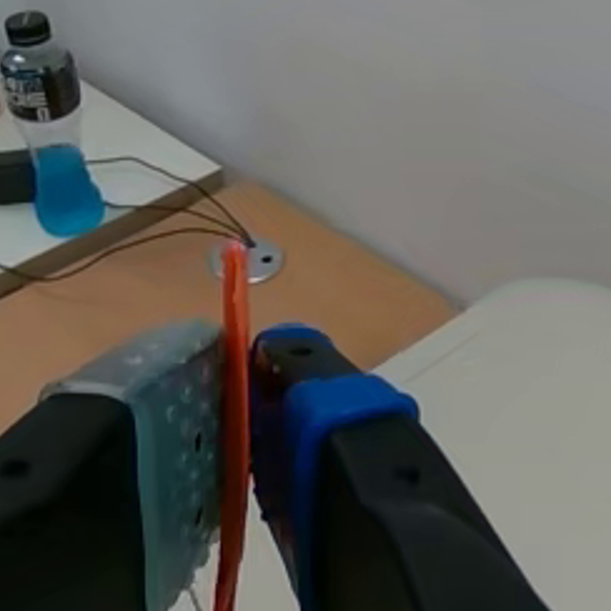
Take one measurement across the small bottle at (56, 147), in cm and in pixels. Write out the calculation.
True span ≈ 22.4 cm
Edges: (23, 12), (78, 233)
Apparent span = √((78 − 23)² + (233 − 12)²) = 228 px
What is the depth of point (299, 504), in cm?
10.5
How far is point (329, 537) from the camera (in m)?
0.101
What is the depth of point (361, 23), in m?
0.834
